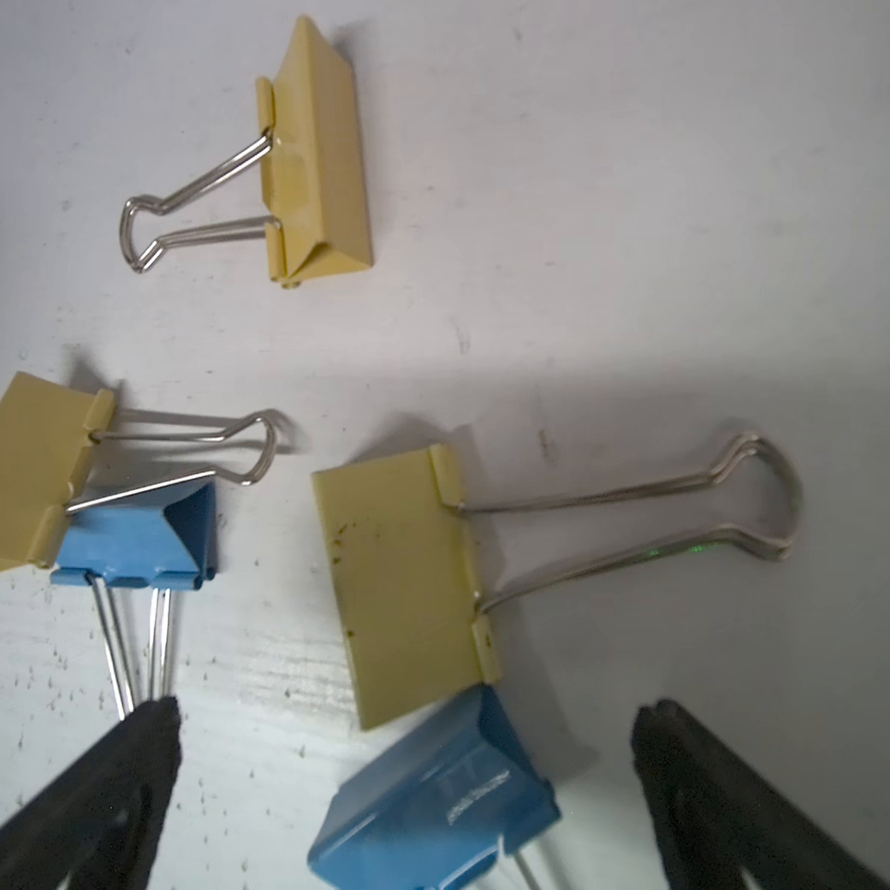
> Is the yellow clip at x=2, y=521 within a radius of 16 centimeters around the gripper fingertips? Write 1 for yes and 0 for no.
1
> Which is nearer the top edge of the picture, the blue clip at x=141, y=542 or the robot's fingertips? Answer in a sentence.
The blue clip at x=141, y=542 is nearer the top of the picture than the robot's fingertips.
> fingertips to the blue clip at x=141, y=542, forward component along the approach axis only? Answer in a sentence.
The axial distance from the jaws to the blue clip at x=141, y=542 is 4.6 centimeters.
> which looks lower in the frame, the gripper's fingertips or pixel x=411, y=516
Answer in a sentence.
The gripper's fingertips are lower in the frame.
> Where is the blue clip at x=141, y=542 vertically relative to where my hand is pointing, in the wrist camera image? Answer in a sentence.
Seen from the wrist camera, the blue clip at x=141, y=542 sits off the gripper axis vertically, at 0.5 centimeters up.
